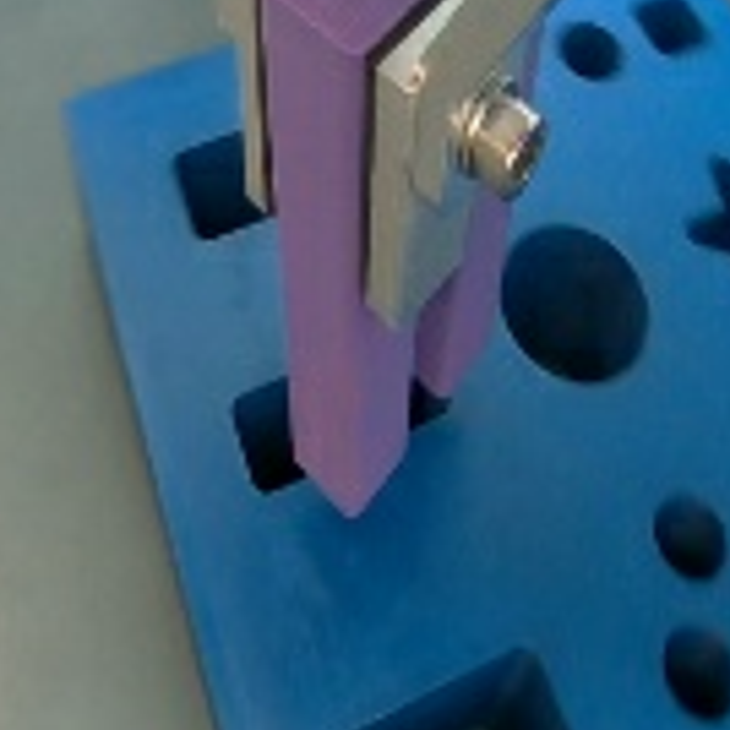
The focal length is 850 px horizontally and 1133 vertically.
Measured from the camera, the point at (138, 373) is 22.4 centimetres away.
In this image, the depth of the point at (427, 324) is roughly 19.8 centimetres.
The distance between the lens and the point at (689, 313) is 25.0 centimetres.
